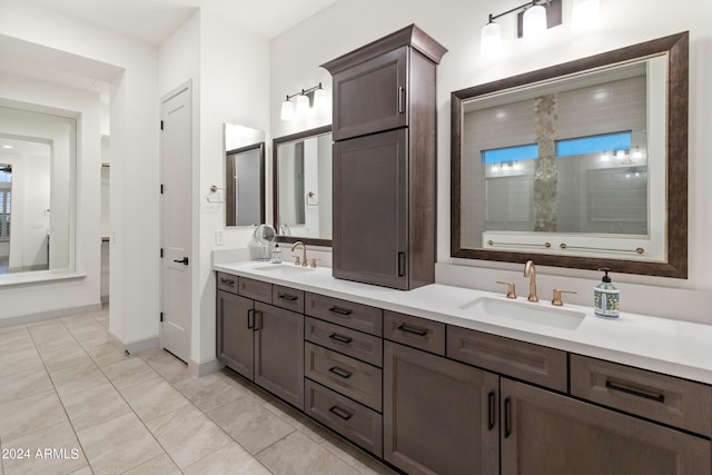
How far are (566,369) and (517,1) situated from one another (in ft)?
5.88

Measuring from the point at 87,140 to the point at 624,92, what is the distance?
5.48 meters

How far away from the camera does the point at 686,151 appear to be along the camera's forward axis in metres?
1.38

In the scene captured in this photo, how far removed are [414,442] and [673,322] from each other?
1172 millimetres

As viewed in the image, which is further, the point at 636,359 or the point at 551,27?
the point at 551,27

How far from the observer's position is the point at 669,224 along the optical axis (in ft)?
4.66

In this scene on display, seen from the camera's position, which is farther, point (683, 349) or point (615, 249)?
point (615, 249)

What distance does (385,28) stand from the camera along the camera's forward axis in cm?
235

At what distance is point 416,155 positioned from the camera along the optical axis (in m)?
1.92

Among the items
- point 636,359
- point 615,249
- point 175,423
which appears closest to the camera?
point 636,359

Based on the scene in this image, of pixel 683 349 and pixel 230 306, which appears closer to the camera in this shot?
pixel 683 349

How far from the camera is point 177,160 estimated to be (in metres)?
3.07

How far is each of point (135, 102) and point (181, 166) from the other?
87 cm

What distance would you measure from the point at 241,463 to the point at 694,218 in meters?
2.36

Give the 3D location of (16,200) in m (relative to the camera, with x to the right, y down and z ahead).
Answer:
(-4.43, -0.48, 4.48)

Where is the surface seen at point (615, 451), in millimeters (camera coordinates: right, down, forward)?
(811, 667, 1072)

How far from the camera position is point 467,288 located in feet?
6.45

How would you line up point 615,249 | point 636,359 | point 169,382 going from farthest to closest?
point 169,382 > point 615,249 > point 636,359

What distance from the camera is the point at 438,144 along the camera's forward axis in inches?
82.5

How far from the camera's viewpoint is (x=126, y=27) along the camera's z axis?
9.87ft

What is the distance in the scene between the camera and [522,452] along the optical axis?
1.25 m

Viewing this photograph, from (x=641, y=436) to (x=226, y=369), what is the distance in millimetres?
2731

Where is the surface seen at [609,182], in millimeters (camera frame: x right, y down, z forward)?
(1138, -245, 1545)
